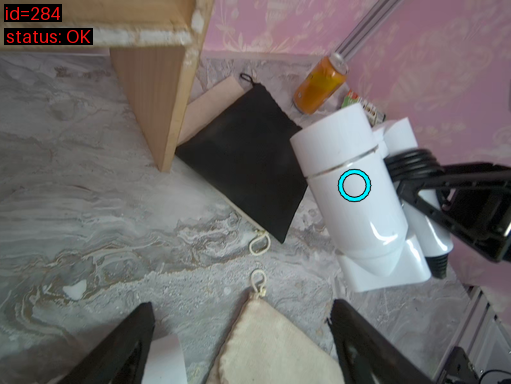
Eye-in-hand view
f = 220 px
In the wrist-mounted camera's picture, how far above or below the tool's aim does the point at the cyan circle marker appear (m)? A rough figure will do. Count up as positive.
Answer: 0.01
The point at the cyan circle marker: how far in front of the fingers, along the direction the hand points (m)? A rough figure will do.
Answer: 0.10
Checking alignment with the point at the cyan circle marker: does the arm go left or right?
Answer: right
